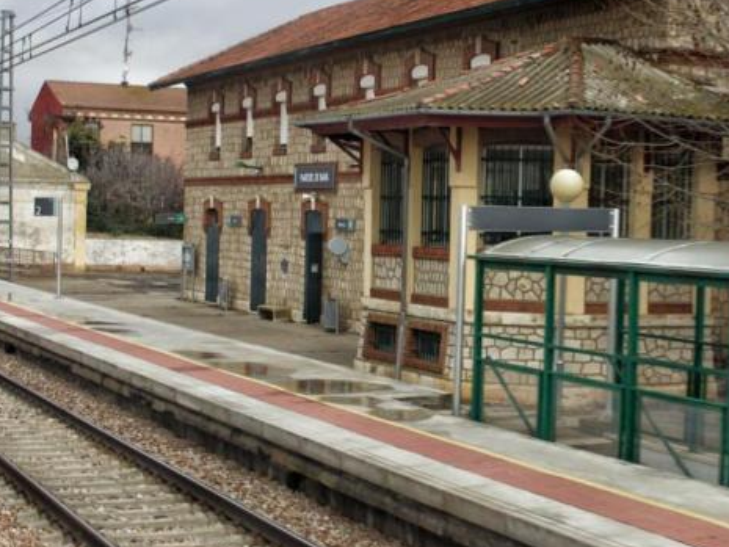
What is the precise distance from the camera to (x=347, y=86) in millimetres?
27563

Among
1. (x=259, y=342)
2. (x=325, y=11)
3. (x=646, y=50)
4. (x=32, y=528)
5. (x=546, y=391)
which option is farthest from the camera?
(x=325, y=11)

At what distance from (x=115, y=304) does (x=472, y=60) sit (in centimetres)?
1388

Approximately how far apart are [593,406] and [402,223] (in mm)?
7339

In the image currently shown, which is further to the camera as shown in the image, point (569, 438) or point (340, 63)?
point (340, 63)

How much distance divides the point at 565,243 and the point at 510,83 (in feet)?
17.5

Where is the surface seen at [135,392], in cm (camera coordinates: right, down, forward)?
(-298, 156, 1732)

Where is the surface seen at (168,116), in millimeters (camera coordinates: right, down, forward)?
(-12029, -9694, 80571)

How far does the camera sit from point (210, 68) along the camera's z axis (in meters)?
34.0

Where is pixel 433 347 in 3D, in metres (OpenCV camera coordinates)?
(1.01, 1.07, 18.77)

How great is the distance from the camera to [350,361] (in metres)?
21.7

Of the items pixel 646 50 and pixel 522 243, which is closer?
pixel 522 243

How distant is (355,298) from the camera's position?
26.5 metres

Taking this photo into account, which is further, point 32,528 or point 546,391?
point 546,391

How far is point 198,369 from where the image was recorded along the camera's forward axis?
1841 cm

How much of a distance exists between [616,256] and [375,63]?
1516 cm

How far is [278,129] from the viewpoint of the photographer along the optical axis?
30.7m

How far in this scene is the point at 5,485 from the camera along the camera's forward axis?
12.4 m

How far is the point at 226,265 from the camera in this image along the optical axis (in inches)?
1315

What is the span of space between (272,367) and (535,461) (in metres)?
7.93

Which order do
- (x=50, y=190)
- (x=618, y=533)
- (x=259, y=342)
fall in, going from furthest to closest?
(x=50, y=190), (x=259, y=342), (x=618, y=533)

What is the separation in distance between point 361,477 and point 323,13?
24.8m

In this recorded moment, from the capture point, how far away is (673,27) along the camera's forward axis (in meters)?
18.6
